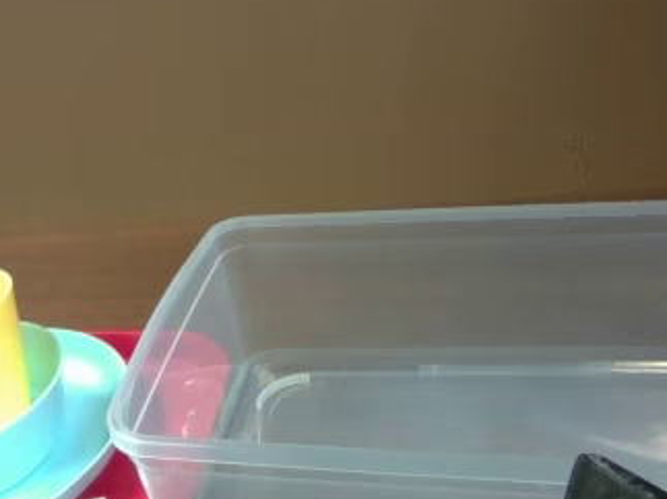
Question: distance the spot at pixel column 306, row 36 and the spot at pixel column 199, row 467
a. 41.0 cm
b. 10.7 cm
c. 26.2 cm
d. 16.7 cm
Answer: a

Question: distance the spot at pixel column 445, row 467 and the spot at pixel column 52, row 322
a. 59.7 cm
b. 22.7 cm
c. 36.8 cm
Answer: c

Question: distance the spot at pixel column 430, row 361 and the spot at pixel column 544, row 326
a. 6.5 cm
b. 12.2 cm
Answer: a

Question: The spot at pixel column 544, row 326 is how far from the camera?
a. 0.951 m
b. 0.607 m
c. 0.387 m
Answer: c

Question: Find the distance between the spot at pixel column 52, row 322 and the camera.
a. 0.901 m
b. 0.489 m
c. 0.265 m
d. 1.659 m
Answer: b

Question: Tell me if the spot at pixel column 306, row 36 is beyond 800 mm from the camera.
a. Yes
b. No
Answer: b

